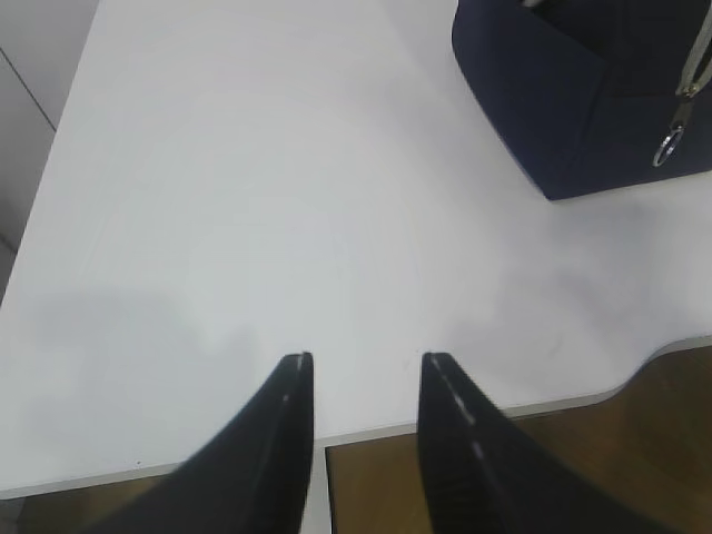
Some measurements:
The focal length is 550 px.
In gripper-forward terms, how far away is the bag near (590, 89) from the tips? 25.7 centimeters
